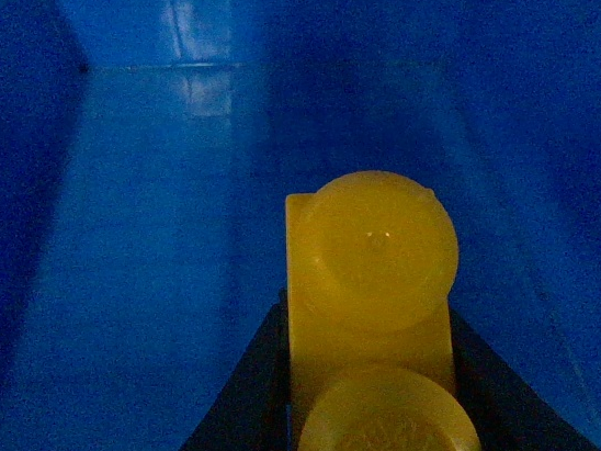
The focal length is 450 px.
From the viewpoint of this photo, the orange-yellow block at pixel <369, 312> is 76 millimeters away.
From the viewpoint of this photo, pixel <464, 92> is 346 millimeters away.
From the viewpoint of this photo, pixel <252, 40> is 354 millimeters away.
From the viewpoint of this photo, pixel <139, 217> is 290 millimeters away.
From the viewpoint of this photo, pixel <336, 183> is 84 millimeters away.
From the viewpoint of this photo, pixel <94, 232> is 285 millimeters away.
